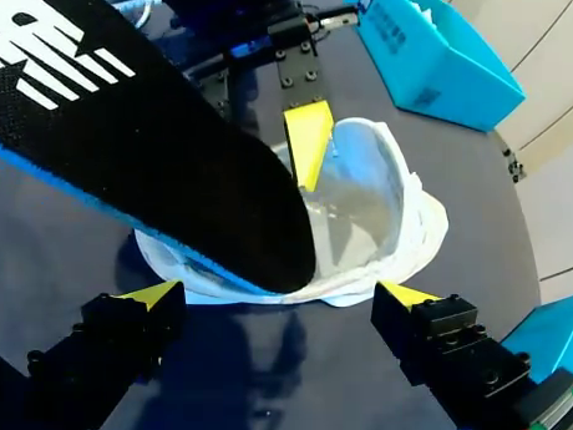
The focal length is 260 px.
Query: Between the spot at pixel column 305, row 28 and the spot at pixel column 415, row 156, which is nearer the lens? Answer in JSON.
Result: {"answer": "spot at pixel column 305, row 28"}
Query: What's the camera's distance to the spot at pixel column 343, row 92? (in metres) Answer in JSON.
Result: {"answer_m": 0.347}
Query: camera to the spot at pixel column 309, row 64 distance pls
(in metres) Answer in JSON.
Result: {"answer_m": 0.124}
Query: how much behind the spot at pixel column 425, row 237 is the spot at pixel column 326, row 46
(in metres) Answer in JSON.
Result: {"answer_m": 0.168}
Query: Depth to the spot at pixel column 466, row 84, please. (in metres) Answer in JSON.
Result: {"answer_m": 0.308}
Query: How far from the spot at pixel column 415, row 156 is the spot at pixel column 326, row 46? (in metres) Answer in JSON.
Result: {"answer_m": 0.243}
